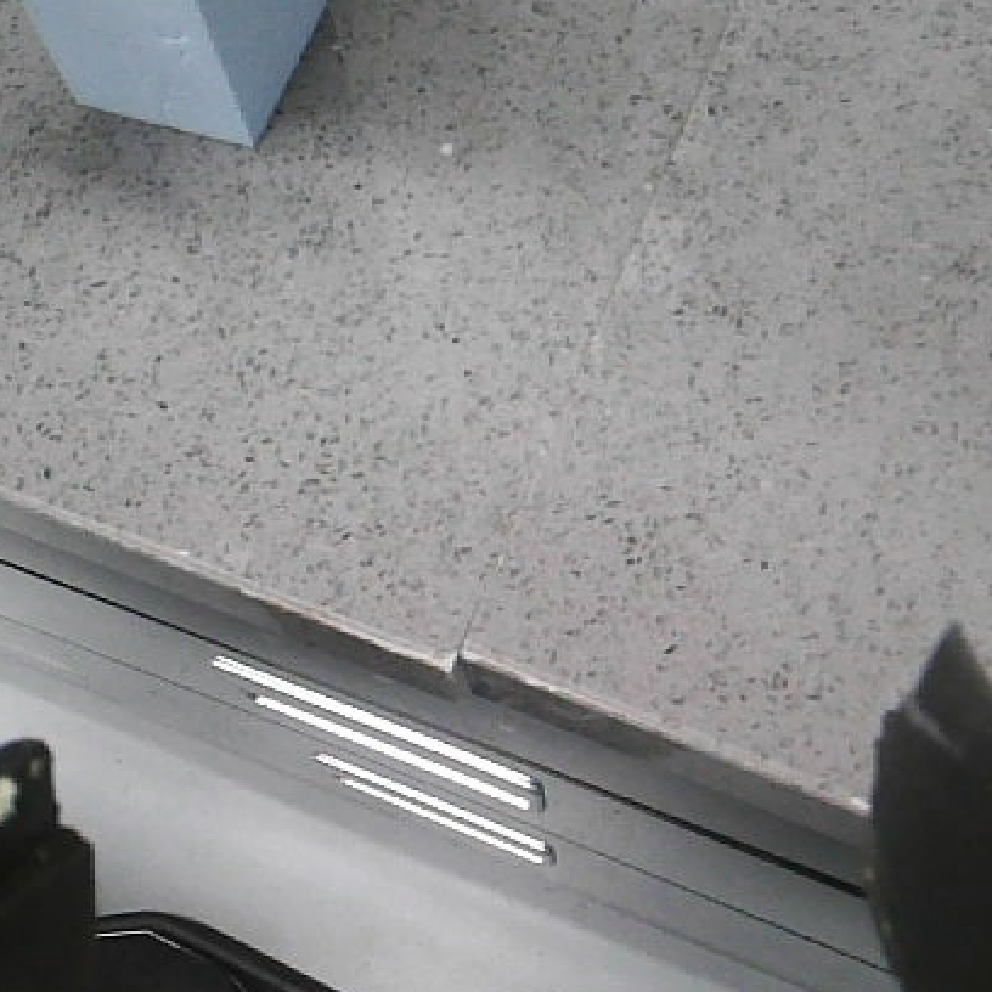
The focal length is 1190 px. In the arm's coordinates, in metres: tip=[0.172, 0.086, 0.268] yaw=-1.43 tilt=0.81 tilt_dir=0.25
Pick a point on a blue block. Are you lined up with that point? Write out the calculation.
Blue block: at (168, 30)
Spot straight below the gripper: (558, 956)
Error right in the picture ≈ -0.088 m
Error up in the picture ≈ 0.226 m
Picture right, in the arm's axes = (cos(yaw), sin(yaw)) = (cos(-1.43), sin(-1.43)) = (0.140, -0.990)
Picture up, in the arm's axes = (-sin(yaw), cos(yaw)) = (0.990, 0.140)
Move = error right * picture right + error up * picture up = -0.088 * (0.140, -0.990) + 0.226 * (0.990, 0.140) = (0.211, 0.119) m
Target = tip + move = (0.172, 0.086) + (0.211, 0.119) = (0.383, 0.205) m
Distance to move = sqrt(0.211^2 + 0.119^2) = 0.242 m
Lined up (within 0.02 m)? 0.242 >= 0.02, so no
